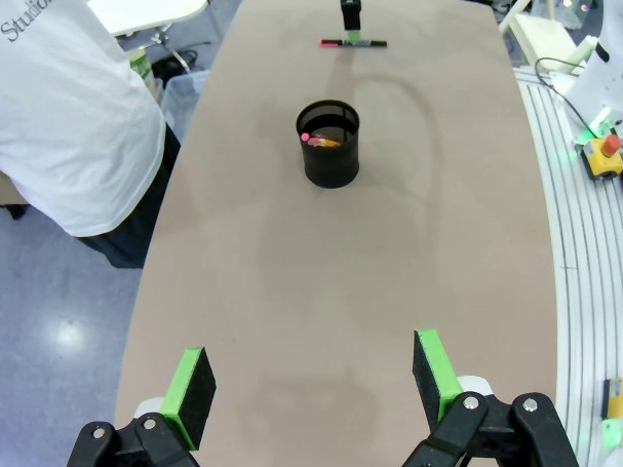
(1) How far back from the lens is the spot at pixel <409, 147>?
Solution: 55.9 cm.
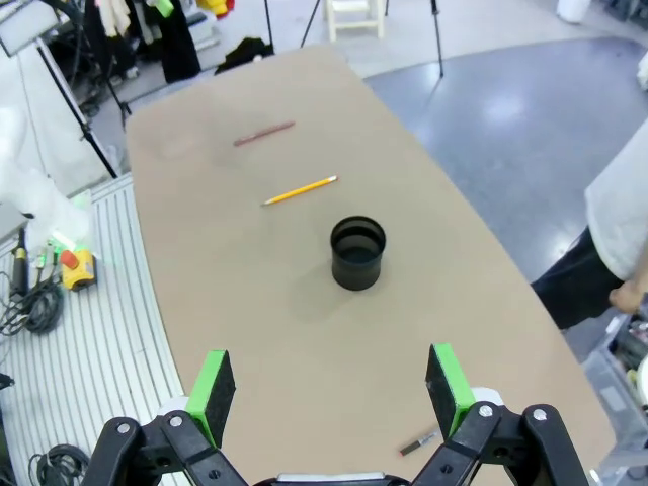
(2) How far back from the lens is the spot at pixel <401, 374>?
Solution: 53.2 cm.
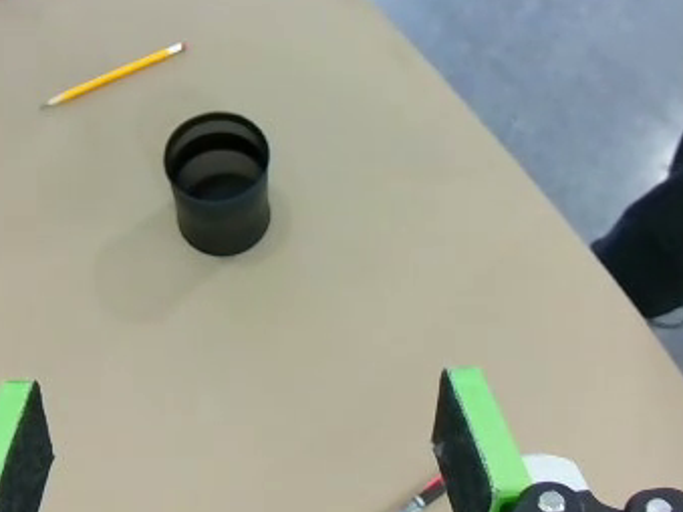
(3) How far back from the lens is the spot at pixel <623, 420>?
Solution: 58.4 cm.
